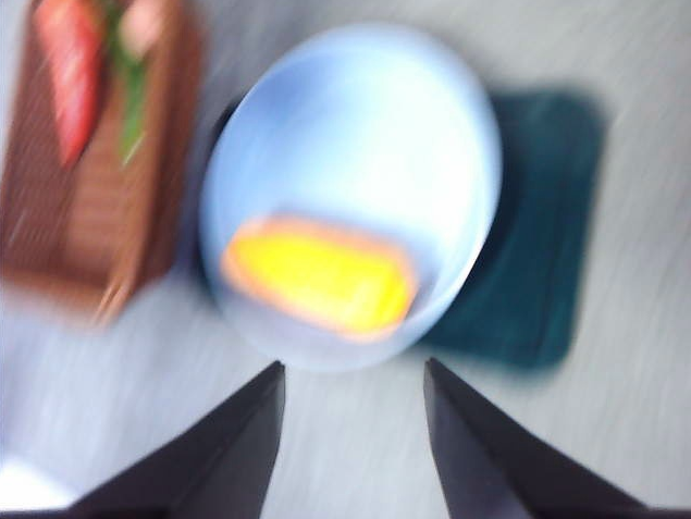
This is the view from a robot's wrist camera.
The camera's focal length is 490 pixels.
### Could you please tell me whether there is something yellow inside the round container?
Yes, there is something yellow inside the round container.

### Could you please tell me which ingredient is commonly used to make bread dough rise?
Yeast, most commonly

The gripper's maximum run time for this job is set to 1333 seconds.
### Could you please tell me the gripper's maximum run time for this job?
The maximum run time for this job is 1333 seconds.

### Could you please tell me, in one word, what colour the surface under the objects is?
Gray

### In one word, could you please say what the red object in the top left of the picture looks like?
Pepper

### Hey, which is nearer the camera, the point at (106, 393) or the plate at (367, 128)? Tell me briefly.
The plate at (367, 128), I think.

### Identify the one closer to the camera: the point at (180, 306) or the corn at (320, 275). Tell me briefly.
The nearer one is the corn at (320, 275).

